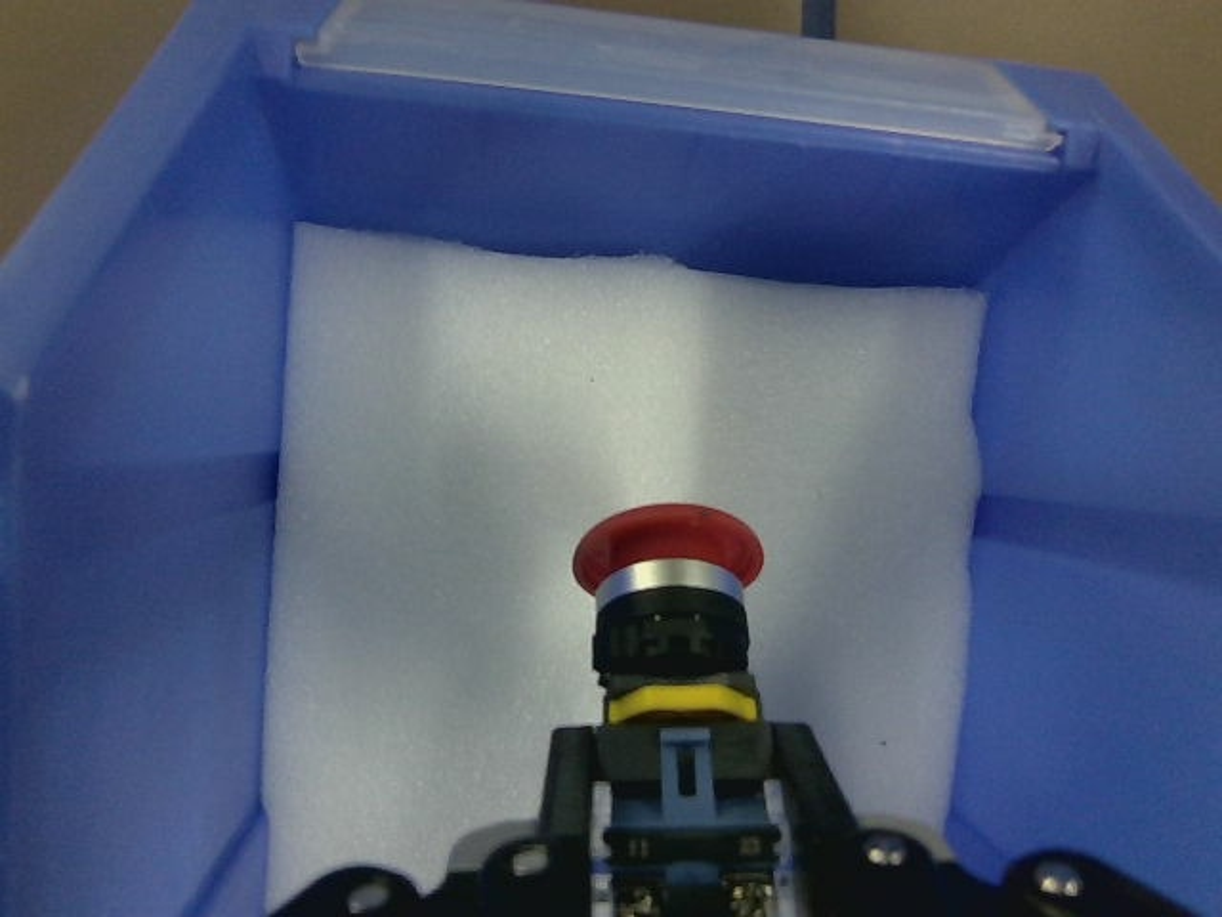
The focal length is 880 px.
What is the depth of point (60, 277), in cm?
11.5
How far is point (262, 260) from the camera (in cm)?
19.0
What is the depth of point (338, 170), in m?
0.197
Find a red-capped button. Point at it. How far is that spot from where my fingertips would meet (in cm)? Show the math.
Where the fingertips would meet: pixel (682, 784), depth ≈ 16.0 cm
Red-capped button: pixel (663, 530), depth ≈ 16.2 cm
Forward = object depth - fingertip depth = 16.2 - 16.0 = 0.2 cm
Right of the fingertips ≈ -0.3 cm
Down from the fingertips ≈ -4.6 cm
Total distance = √(forward² + right² + down²) = √(0.2² + (-0.3)² + (-4.6)²) = 4.6 cm
